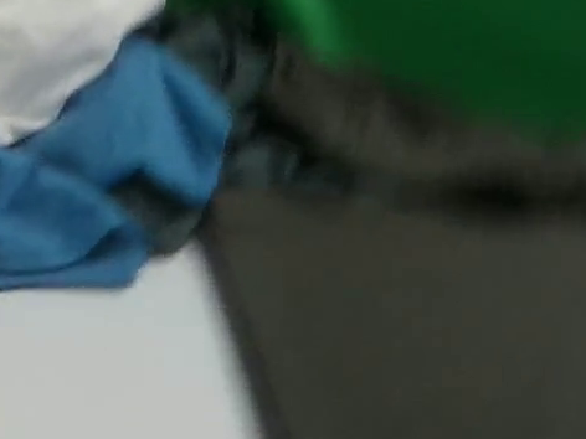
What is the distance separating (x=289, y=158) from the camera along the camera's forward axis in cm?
58.7

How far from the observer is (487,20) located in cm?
67.1

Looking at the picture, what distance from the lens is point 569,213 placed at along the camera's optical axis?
63.8cm

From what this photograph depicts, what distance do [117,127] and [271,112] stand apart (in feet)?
0.400

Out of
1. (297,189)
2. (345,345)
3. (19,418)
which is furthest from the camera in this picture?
(297,189)

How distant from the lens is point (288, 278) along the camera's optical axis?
1.687ft

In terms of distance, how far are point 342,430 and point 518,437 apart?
72mm

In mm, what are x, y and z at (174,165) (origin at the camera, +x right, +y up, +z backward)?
(-54, 25, -514)

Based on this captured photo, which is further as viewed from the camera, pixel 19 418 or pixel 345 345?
pixel 345 345

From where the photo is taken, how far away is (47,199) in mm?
485

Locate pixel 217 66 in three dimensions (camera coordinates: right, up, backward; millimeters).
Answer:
(-40, 82, -594)

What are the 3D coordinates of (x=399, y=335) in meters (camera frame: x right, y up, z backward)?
(0.046, -0.051, -0.489)

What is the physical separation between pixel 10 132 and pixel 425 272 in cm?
20.6

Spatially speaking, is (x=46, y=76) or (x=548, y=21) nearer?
(x=46, y=76)

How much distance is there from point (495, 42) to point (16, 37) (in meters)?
0.302

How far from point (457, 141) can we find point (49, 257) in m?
0.276

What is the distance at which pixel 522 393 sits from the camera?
0.466m

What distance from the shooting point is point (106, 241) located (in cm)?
48.3

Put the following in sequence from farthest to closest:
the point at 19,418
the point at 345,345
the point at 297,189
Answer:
the point at 297,189
the point at 345,345
the point at 19,418

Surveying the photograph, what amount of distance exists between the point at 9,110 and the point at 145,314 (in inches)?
4.88

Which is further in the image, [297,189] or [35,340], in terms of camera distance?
[297,189]

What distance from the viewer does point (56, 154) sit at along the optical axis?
0.505 m

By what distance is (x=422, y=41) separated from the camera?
67.2 cm
